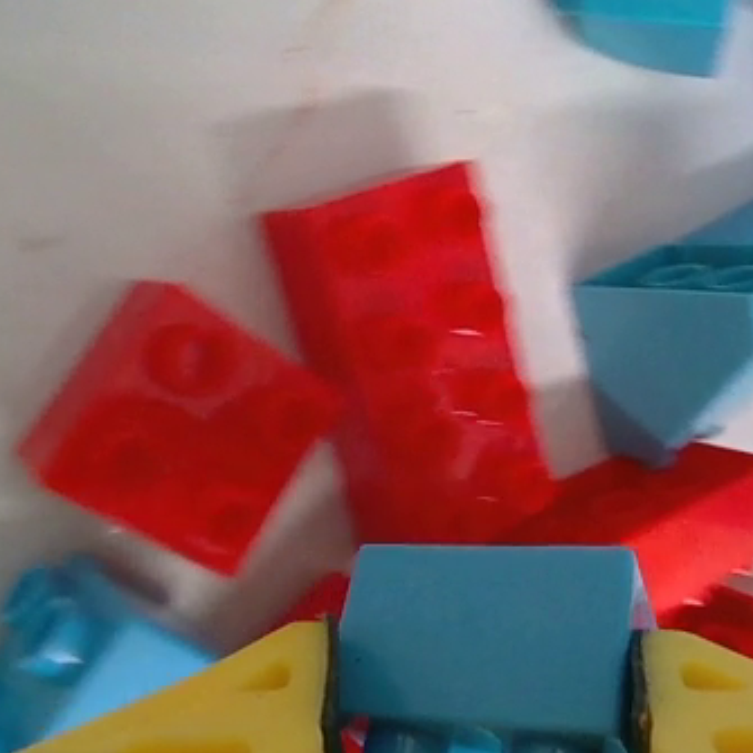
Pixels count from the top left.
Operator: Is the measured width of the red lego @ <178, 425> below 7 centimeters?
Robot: yes
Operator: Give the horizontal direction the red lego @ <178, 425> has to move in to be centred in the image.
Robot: right
